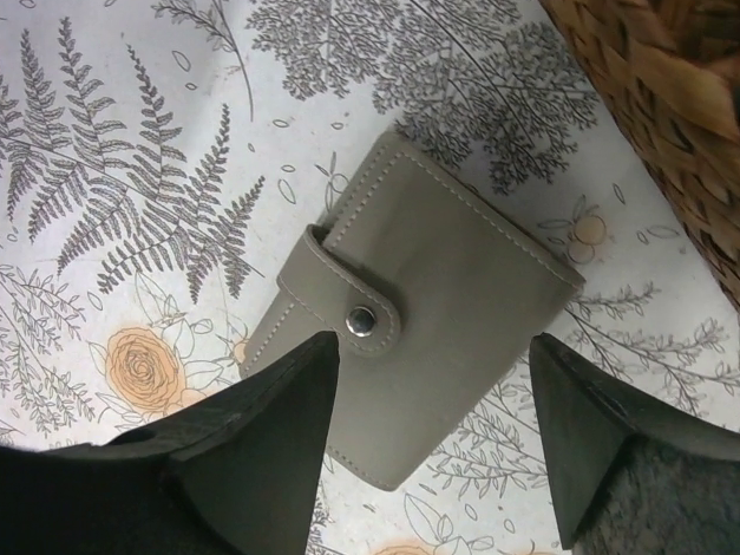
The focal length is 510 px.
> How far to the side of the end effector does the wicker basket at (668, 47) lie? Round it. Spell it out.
right: four centimetres
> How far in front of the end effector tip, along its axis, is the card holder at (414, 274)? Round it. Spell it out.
two centimetres
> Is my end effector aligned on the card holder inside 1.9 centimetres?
yes
